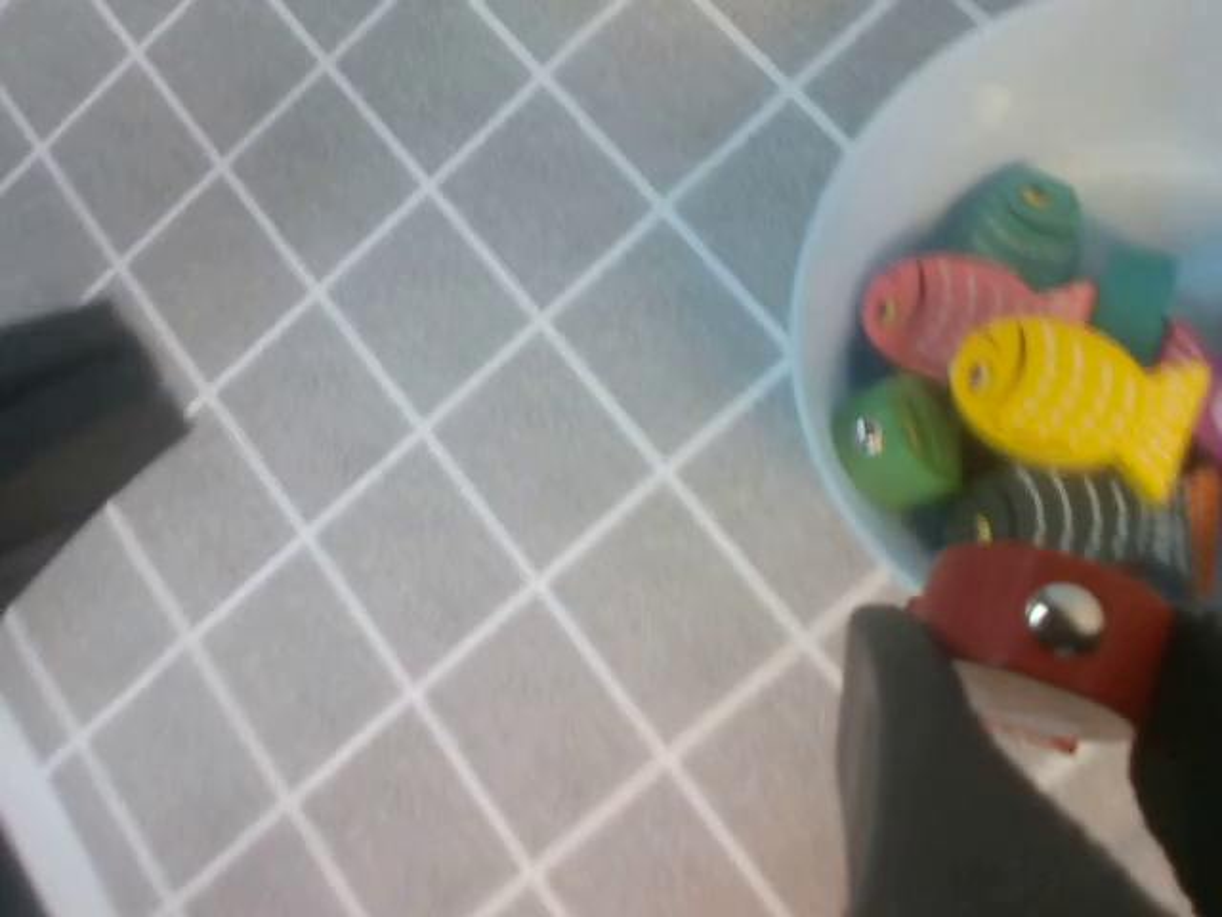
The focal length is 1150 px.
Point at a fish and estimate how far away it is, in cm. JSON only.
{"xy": [1074, 405], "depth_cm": 19.6}
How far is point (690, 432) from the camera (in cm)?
25.7
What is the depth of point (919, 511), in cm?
21.5
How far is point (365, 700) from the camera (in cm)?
27.0
